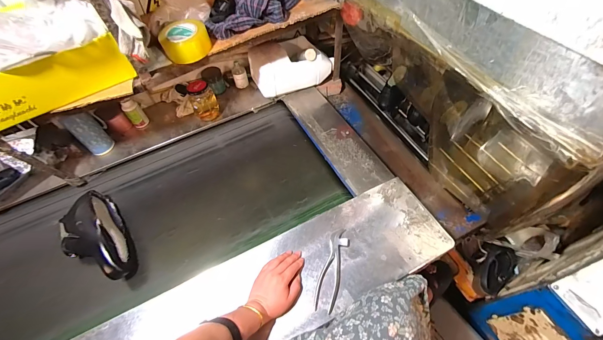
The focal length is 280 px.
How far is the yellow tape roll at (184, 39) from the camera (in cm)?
74.5
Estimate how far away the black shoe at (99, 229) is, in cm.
70.7
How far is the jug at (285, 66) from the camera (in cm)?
101.6
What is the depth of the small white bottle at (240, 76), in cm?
103.7
